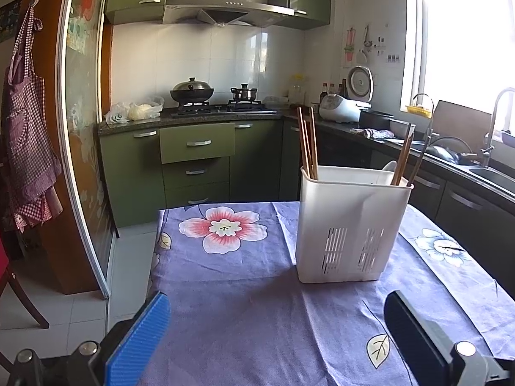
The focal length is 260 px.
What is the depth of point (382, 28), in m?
1.37
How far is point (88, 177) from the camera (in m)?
1.12
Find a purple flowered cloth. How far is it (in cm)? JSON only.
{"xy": [278, 380], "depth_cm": 23.3}
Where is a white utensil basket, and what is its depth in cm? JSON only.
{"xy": [351, 214], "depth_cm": 31.3}
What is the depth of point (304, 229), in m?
0.33
